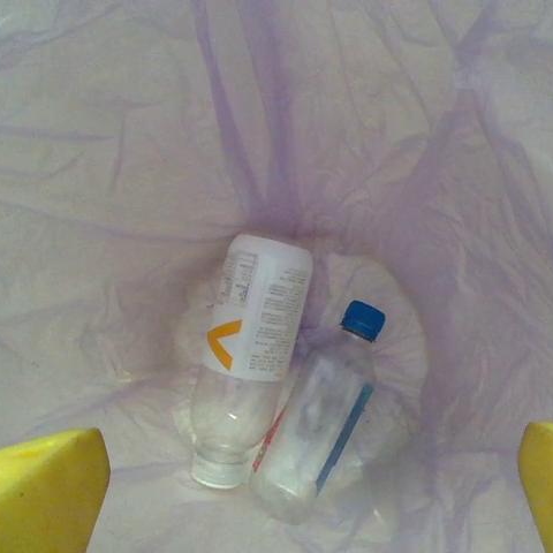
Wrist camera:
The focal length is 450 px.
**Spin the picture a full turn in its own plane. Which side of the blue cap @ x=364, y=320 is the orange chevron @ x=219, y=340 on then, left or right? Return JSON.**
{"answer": "left"}

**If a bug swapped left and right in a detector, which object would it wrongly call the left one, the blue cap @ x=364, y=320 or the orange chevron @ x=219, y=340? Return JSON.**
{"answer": "the blue cap"}

